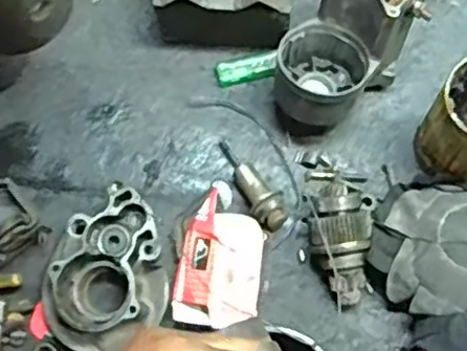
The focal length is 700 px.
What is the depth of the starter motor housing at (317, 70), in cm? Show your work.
Endpoints: (316, 18), (316, 133)
True size ≈ 10.3 cm
Apparent size = 133 − 18 = 115 px
Depth = focal length × true size ÷ apparent size = 700 × 10.3 ÷ 115 = 62.7 cm
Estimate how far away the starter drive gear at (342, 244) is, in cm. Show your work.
Endpoints: (349, 182), (337, 305)
True size ≈ 10.4 cm
Apparent size = √((349 − 337)² + (305 − 182)²) = 124 px
Depth = focal length × true size ÷ apparent size = 700 × 10.4 ÷ 124 = 58.7 cm
